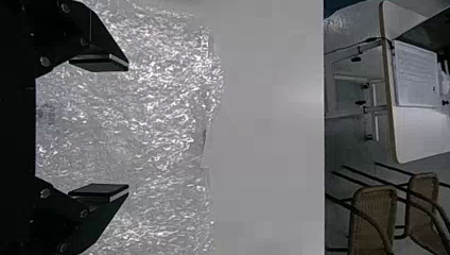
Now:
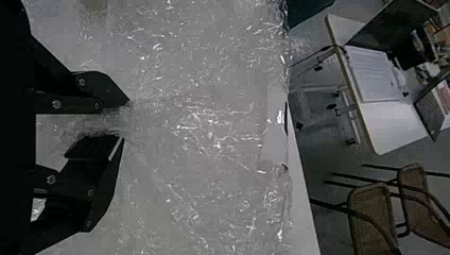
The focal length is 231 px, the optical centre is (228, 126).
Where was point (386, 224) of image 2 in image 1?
[385, 225]
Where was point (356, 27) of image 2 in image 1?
[413, 21]
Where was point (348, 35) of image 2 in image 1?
[401, 29]
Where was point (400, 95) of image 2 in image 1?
[439, 102]
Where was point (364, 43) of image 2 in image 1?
[416, 39]
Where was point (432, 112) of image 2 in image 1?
out of view
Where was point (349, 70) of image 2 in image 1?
[391, 69]
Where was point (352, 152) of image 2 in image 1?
[367, 148]
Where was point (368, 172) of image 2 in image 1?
[379, 170]
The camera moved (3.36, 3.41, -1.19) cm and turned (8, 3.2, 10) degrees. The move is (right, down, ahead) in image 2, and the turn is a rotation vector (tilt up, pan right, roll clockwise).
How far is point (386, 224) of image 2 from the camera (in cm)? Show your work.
Same point in image 1: (385, 225)
Lens distortion: small
With the camera's turn undone = (385, 225) rotated by (-8, -3.2, -10) degrees = (394, 231)
Parallax in x = 394 - 386 = 8 px, too small to triangulate
Depth ~ 126.2 cm
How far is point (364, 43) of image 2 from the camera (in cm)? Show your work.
Same point in image 1: (416, 39)
Lens distortion: small
With the camera's turn undone = (416, 39) rotated by (-8, -3.2, -10) degrees = (374, 50)
Parallax in x = 374 - 364 = 10 px
Pixels from centre = 374 - 228 = 146 px
Depth = (focal length * move right - pixels from centre * move ahead) / parallax = (231 * 3.36 - 146 * (-1.19)) / 10 = (776.16 - (-173.74)) / 10 = 949.9 / 10 = 95.0 cm
